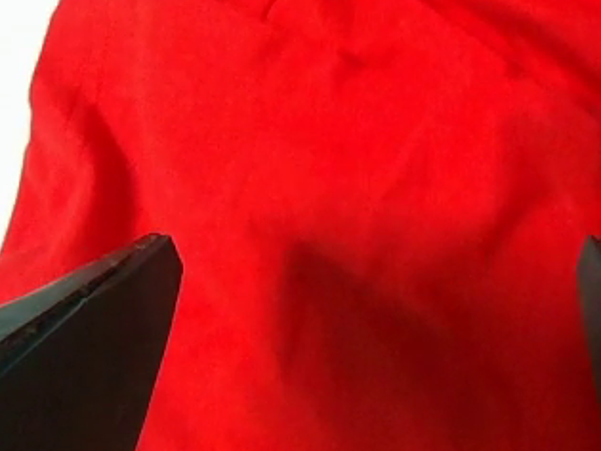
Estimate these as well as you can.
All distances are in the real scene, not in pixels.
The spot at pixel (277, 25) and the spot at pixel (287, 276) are 7 centimeters apart.
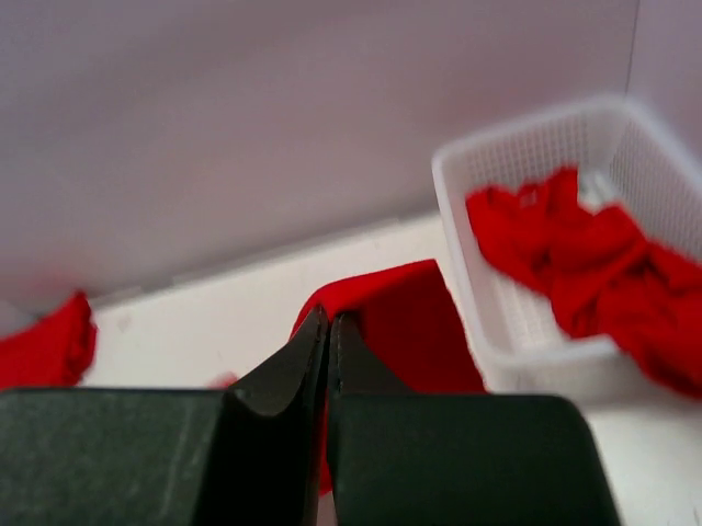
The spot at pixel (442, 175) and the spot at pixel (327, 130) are 17 centimeters apart.
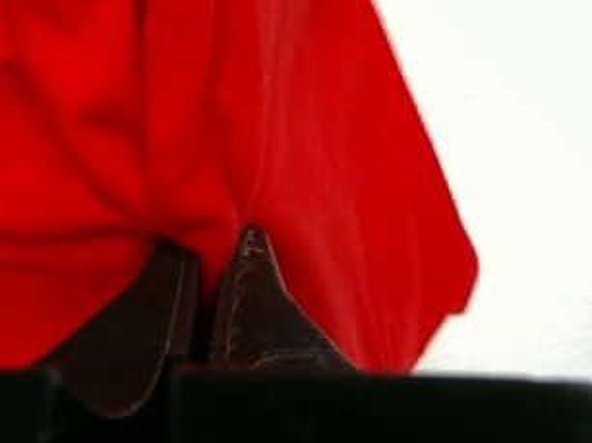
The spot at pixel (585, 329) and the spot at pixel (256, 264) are 28 centimeters apart.
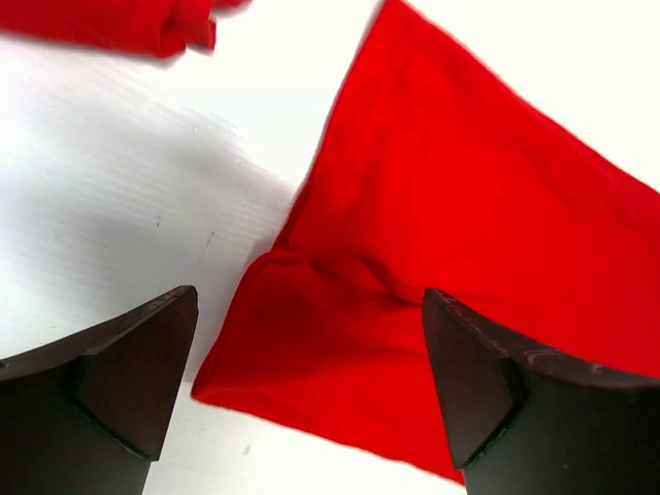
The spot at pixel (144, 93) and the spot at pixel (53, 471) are 15 centimeters apart.
